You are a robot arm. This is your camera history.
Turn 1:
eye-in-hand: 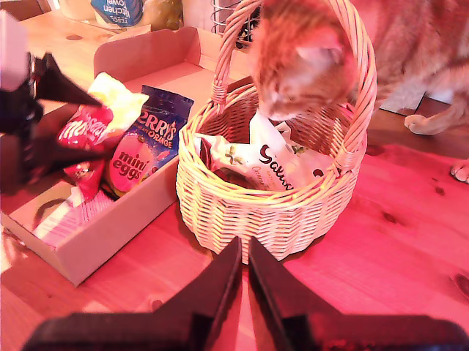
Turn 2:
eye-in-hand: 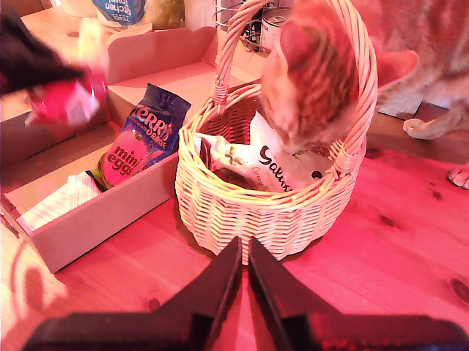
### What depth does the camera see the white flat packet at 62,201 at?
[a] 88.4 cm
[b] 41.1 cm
[b]

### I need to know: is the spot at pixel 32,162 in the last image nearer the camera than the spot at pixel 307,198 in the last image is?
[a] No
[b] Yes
[a]

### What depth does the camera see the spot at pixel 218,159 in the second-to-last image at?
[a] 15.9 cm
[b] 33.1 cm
[b]

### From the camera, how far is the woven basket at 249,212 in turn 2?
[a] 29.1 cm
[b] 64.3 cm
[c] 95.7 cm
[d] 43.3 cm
[a]

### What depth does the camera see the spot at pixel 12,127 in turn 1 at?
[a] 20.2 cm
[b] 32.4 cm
[b]

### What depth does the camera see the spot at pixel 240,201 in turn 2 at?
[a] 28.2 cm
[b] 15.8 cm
[a]

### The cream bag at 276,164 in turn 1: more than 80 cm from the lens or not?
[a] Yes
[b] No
[b]

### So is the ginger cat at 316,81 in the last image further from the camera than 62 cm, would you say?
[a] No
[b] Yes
[a]

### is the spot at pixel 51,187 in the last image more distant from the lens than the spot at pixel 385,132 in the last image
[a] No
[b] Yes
[a]

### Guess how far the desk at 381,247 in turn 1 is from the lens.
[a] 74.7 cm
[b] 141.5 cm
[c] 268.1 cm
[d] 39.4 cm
[d]

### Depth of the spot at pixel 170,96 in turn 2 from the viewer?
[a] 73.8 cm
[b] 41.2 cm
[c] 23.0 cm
[b]

